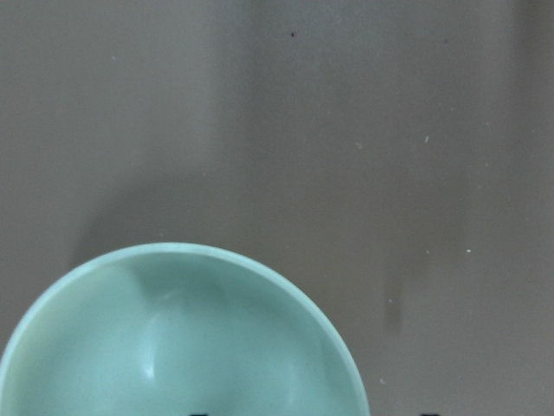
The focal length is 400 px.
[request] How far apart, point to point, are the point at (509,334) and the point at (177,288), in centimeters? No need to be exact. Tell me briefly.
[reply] I get 16 cm.
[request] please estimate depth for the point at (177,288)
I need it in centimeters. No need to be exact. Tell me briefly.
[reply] 18 cm or so.
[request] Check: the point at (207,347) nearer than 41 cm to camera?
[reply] Yes.
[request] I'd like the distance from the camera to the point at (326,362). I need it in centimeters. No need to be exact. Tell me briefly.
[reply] Around 17 cm.
